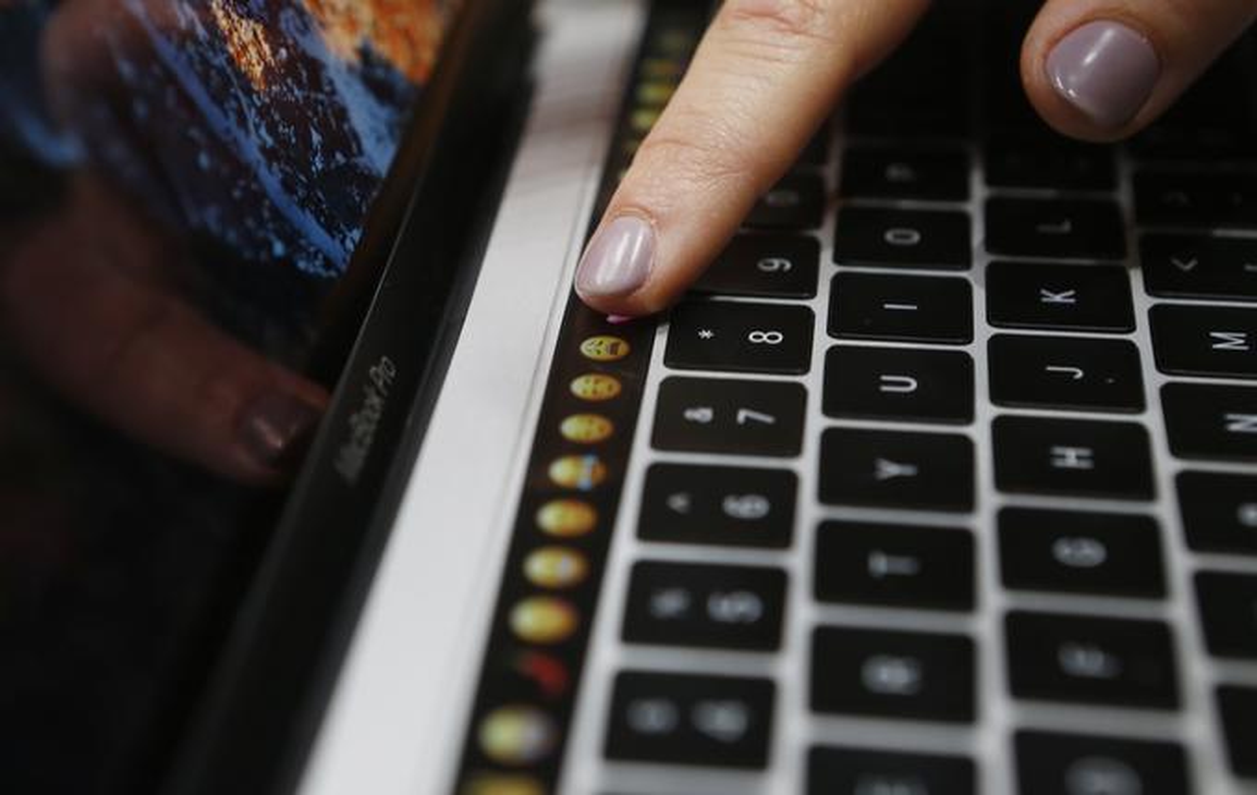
the black keyboard key at pixel (1091, 660) major axis length: 1.6 centimetres
depth of the key with number 8 at pixel (740, 337): 21.2 centimetres
length (the key with number 8 at pixel (740, 337)): 1.6 centimetres
estimated 3D distance, the black keyboard key at pixel (1091, 660) to the key with number 8 at pixel (740, 337): 5.5 centimetres
